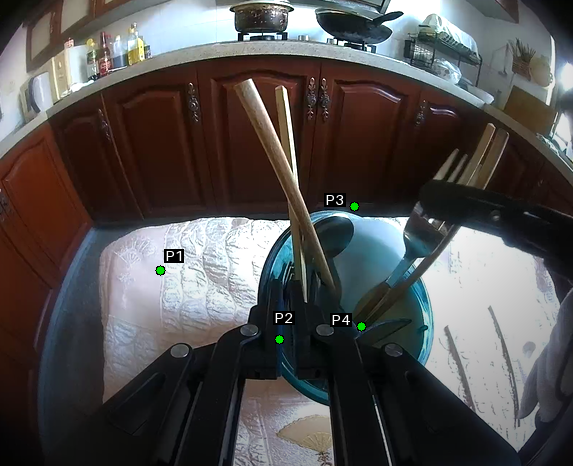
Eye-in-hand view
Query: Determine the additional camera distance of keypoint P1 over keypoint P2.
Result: 14.0 centimetres
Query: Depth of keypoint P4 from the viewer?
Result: 16.3 centimetres
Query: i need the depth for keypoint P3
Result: 102.0 centimetres
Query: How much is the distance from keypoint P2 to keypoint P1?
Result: 19.7 centimetres
